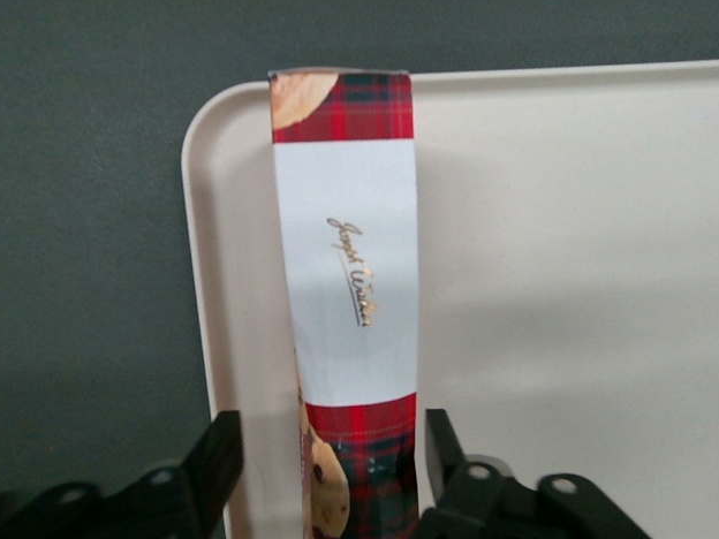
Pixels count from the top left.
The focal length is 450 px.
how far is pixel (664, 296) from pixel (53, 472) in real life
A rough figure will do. Around 308 millimetres, point to point.
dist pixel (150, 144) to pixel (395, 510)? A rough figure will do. Roughly 177 millimetres.
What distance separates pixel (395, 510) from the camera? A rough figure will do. Roughly 137 millimetres from the viewpoint.
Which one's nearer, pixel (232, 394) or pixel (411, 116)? Going with pixel (411, 116).
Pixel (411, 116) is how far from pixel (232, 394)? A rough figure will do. Best guess: 148 millimetres.
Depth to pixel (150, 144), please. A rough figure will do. Approximately 197 millimetres.
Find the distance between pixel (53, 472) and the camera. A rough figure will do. Close to 203 millimetres.
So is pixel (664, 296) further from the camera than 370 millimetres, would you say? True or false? False.
